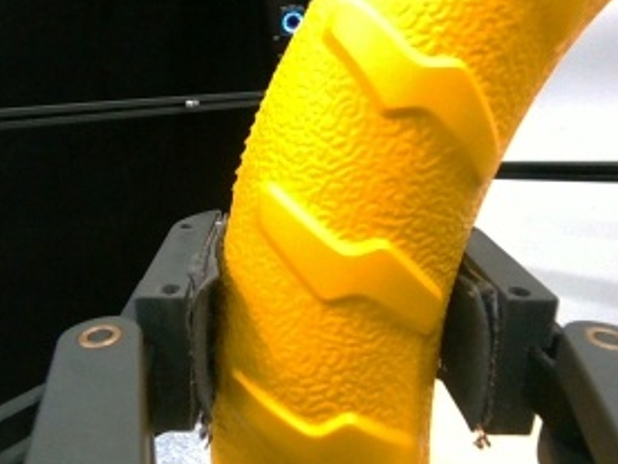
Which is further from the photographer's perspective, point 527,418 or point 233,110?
point 233,110

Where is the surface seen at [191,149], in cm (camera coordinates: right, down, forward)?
(-29.9, -21.0, 121.8)

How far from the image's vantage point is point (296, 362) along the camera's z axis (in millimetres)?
72

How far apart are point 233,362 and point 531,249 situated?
5.793ft

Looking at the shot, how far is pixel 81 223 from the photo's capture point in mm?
1063

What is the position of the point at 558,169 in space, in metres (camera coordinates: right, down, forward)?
(0.537, -0.135, 1.076)

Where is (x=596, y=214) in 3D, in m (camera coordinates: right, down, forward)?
(0.869, -0.054, 1.518)

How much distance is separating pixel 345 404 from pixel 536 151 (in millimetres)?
1720

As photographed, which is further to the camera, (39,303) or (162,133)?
(162,133)

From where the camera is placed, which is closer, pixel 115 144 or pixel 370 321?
pixel 370 321

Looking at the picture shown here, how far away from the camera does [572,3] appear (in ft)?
0.21

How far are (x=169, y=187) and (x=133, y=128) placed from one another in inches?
6.61

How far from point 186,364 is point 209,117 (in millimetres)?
1224

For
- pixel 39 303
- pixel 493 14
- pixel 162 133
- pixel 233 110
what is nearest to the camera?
pixel 493 14

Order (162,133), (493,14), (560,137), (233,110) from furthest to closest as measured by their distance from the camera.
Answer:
1. (560,137)
2. (233,110)
3. (162,133)
4. (493,14)

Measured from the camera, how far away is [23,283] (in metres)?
1.01

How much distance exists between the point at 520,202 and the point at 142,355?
176.0 centimetres

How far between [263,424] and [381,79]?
2.11 inches

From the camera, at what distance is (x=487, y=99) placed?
0.213ft

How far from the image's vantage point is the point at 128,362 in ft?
0.21

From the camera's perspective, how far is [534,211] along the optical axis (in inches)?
64.64

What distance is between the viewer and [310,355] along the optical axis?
0.07 metres

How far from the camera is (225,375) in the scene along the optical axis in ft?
0.27
